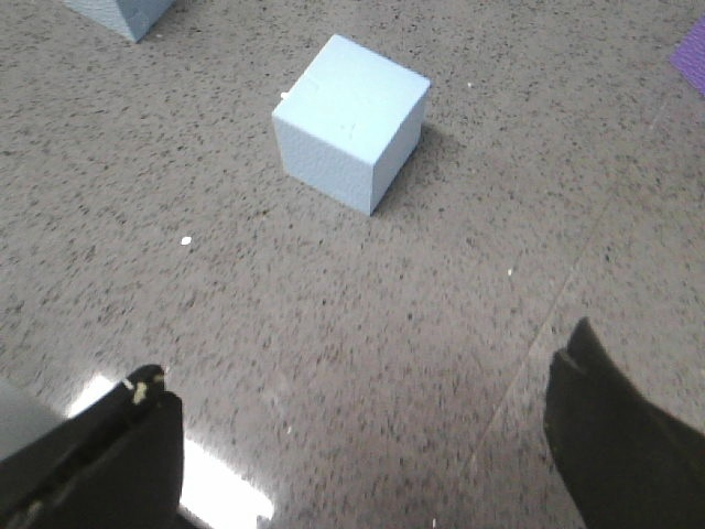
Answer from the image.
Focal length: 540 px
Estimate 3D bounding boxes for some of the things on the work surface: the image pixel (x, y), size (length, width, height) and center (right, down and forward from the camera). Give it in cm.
- light blue cube: [346, 128]; [6.2, 6.2, 6.0]; [0.1, -7.2, 30.0] cm

